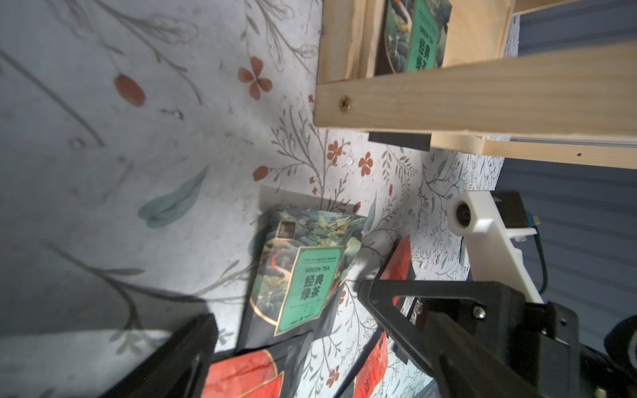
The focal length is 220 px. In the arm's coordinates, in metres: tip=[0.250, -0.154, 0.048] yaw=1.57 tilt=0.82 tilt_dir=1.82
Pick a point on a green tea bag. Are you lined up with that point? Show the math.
Green tea bag: pixel (303, 275)
Going straight down, the gripper lands at: (278, 292)
Gap right in the picture ~ 0.016 m
Gap up in the picture ~ 0.003 m
Picture right, in the arm's axes = (cos(yaw), sin(yaw)) = (cos(1.57), sin(1.57)) = (0.001, 1.000)
Picture up, in the arm's axes = (-sin(yaw), cos(yaw)) = (-1.000, 0.001)
Move = gap right * picture right + gap up * picture up = 0.016 * (0.001, 1.000) + 0.003 * (-1.000, 0.001) = (-0.003, 0.016) m
Goal = tip + move = (0.250, -0.154) + (-0.003, 0.016) = (0.247, -0.138) m
Length of the move = sqrt((-0.003)**2 + 0.016**2) = 0.016 m
Lined up (within 0.02 m)? 0.016 < 0.02, so yes
